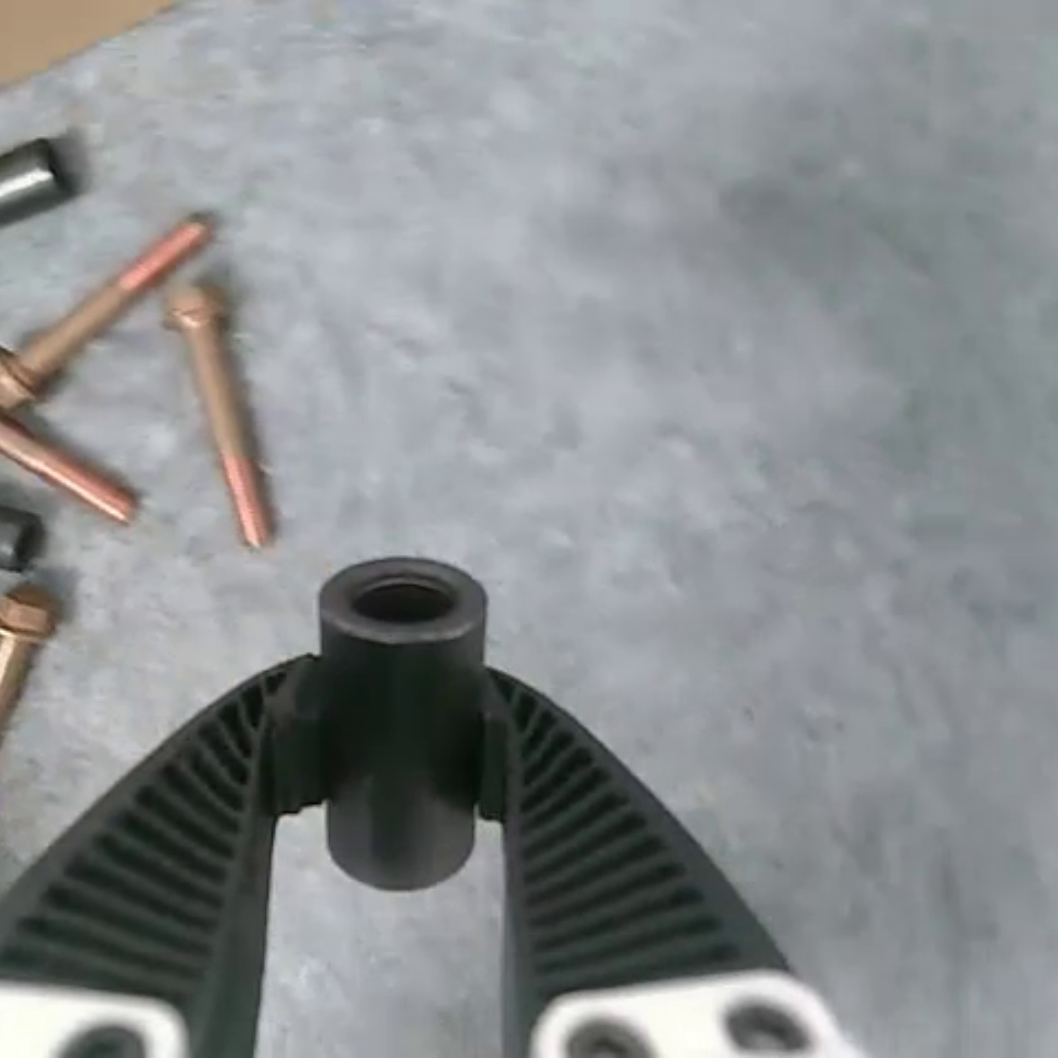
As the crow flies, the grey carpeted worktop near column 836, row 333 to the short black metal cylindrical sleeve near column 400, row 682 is 20 cm.
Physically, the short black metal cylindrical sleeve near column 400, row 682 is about 4 cm in length.
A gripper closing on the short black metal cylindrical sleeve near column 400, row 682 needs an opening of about 2 cm.
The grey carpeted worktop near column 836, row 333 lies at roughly 27 cm from the camera.
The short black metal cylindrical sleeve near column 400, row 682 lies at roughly 11 cm from the camera.
